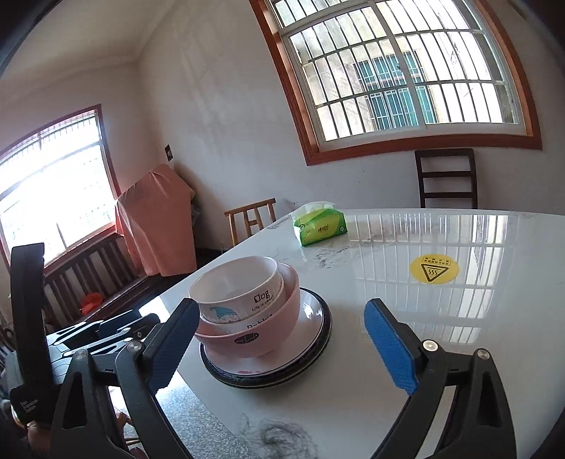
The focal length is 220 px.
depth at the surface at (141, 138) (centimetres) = 221.8
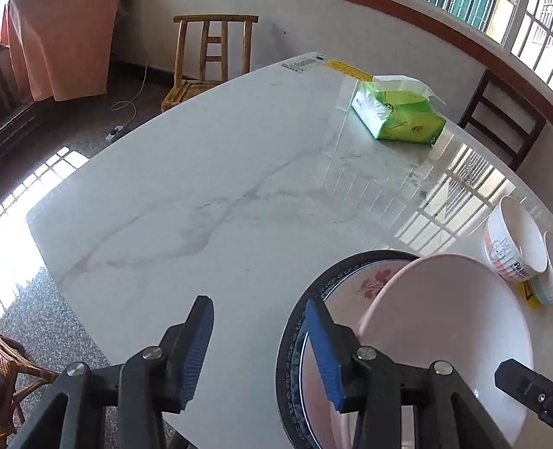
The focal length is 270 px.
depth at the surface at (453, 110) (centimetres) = 83.2
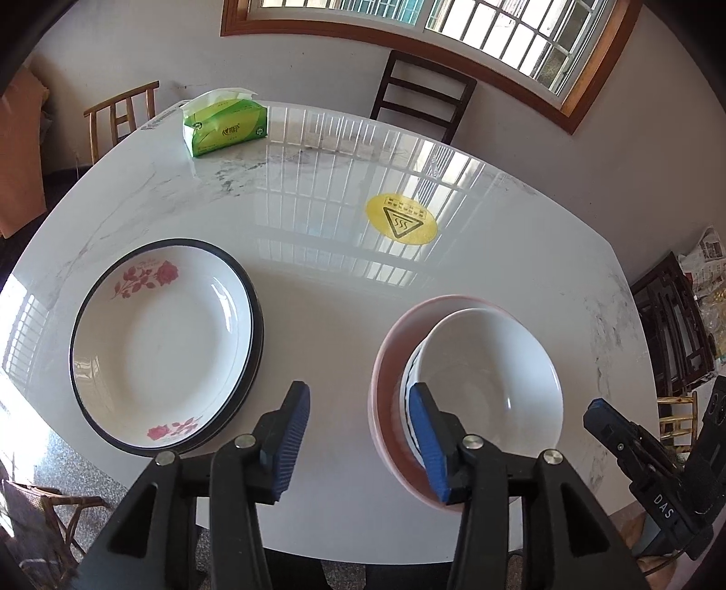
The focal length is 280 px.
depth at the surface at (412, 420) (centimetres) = 10.6
